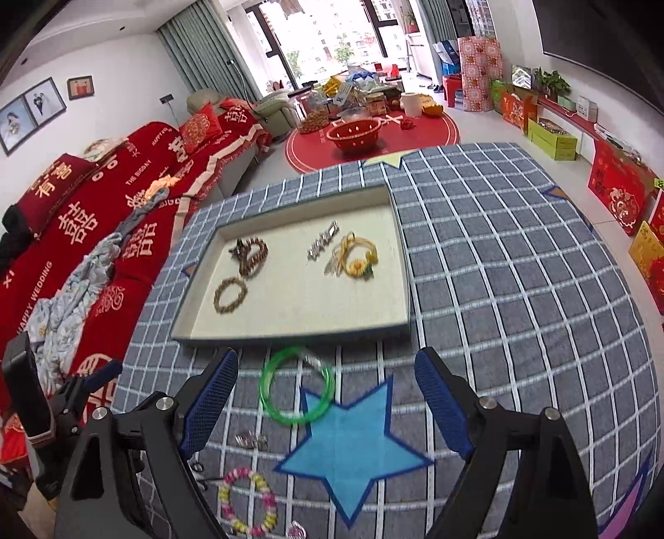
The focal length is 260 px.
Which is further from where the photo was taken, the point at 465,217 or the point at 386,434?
the point at 465,217

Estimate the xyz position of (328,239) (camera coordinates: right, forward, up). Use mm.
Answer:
(4, 326, 57)

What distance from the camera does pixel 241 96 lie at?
8.128ft

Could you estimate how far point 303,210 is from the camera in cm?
36.5

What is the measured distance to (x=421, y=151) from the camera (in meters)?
0.405

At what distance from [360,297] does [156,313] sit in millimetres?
363

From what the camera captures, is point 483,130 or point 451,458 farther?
point 483,130

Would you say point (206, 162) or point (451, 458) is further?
point (206, 162)

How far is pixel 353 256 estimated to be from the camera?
301 millimetres

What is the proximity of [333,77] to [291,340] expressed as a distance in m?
1.626

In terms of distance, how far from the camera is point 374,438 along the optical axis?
17.8 cm

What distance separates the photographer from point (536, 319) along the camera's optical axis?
0.180 meters

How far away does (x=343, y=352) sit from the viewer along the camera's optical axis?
0.236m

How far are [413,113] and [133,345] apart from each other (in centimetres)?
114.2

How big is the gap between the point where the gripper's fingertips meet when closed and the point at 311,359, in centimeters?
10.3

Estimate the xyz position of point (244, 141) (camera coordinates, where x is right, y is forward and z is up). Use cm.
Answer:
(-61.6, 167.3, 109.2)

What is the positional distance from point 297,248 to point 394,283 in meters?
0.144

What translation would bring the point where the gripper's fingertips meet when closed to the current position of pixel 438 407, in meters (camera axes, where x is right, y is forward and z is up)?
(0.042, -0.046, -0.011)

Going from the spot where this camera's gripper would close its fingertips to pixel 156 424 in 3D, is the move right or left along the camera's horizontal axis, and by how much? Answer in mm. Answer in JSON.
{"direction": "left", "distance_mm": 54}

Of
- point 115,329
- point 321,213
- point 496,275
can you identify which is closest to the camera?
point 496,275

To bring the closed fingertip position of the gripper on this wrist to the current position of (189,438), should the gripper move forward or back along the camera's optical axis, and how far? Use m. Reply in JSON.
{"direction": "back", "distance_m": 0.069}

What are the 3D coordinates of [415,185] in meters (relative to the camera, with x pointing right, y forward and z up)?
(0.138, 0.352, 0.149)

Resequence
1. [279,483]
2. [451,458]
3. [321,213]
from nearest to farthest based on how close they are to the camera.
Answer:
[451,458]
[279,483]
[321,213]

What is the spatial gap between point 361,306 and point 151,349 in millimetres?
338

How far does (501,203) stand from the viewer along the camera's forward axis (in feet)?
0.905

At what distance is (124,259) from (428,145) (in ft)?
4.107

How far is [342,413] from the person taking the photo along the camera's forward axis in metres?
0.200
